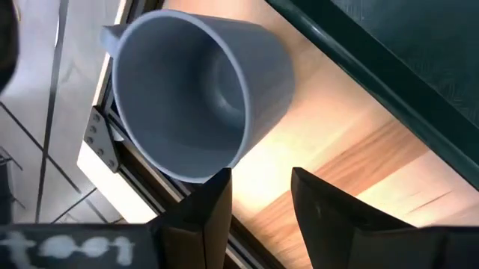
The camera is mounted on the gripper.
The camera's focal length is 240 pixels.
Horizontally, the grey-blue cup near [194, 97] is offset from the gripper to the left.
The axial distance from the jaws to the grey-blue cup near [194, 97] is 3.7 inches.
